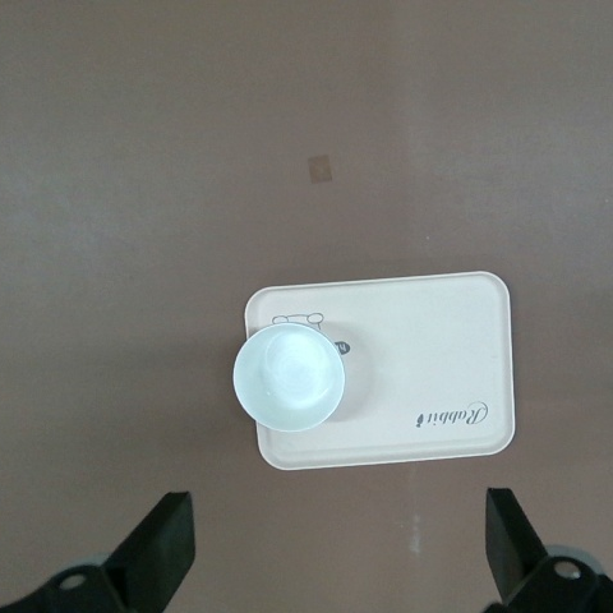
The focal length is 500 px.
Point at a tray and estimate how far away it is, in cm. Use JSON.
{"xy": [446, 370], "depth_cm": 58.6}
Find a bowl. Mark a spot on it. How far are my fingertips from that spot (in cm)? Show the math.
Where the fingertips would meet: pixel (342, 499), depth ≈ 16.4 cm
Bowl: pixel (289, 377), depth ≈ 57.0 cm
Ahead = object depth - fingertip depth = 57.0 - 16.4 = 40.6 cm
Right of the fingertips ≈ -8.6 cm
Down from the fingertips ≈ 1.3 cm
Total distance = √(ahead² + right² + down²) = √(40.6² + (-8.6)² + 1.3²) = 41.5 cm
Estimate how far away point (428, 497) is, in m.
0.60
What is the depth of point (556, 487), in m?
0.60
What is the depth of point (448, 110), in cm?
55.2
